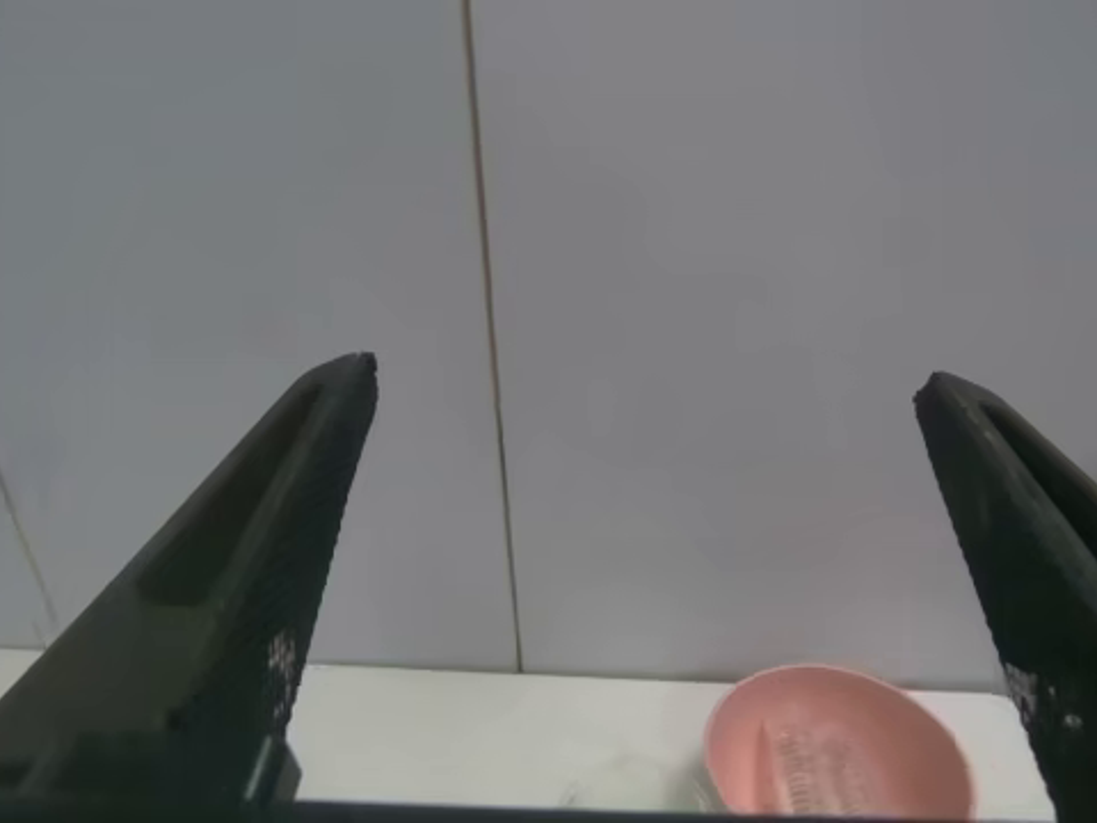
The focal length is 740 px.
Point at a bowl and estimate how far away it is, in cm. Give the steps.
Pixel: (830, 744)
Edges: (705, 738), (956, 744)
Size in the image = √((956 - 705)² + (744 - 738)²) = 251 px
Real size ≈ 14.9 cm
Depth = focal length × real size / size in the image = 740 × 14.9 / 251 = 43.9 cm
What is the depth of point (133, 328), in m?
0.502
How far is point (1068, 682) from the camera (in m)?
0.083
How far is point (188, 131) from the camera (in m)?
0.443
